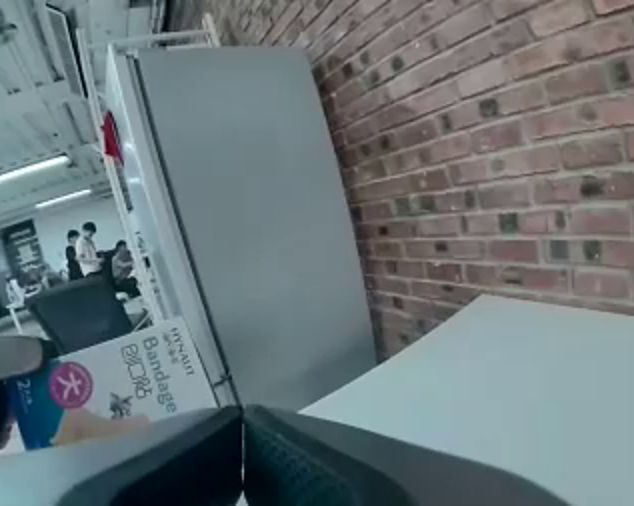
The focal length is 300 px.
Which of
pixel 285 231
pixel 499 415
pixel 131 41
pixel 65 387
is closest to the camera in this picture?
pixel 65 387

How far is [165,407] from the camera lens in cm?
16.8

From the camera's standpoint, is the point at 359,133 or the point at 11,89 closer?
the point at 359,133

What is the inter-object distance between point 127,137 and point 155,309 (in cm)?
71.4

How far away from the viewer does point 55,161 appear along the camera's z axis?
3.17m

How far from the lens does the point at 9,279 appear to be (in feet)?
9.97

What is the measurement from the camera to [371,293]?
3.469 feet

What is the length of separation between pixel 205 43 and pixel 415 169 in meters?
1.19

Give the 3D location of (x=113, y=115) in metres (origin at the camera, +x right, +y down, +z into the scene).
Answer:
(-0.546, -0.398, 0.679)

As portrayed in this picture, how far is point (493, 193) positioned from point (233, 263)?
1.984 ft

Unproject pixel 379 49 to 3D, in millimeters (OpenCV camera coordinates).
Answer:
(179, -522, 722)

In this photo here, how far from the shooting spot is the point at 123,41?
98.5cm

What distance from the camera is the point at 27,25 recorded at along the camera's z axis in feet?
4.36

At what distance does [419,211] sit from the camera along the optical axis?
80.9cm

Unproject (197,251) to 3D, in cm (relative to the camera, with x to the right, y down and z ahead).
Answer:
(-27.0, -0.6, 64.9)

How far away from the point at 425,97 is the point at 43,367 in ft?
2.71

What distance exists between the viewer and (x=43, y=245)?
3267 millimetres

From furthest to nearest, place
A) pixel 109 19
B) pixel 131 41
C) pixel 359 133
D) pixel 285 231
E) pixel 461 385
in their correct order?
pixel 109 19 > pixel 131 41 > pixel 359 133 > pixel 285 231 > pixel 461 385

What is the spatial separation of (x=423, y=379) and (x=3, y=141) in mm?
5014

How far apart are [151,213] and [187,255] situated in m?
0.13

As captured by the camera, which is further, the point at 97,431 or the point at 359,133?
the point at 359,133

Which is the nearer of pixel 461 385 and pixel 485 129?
pixel 461 385

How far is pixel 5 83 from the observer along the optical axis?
1.73 meters
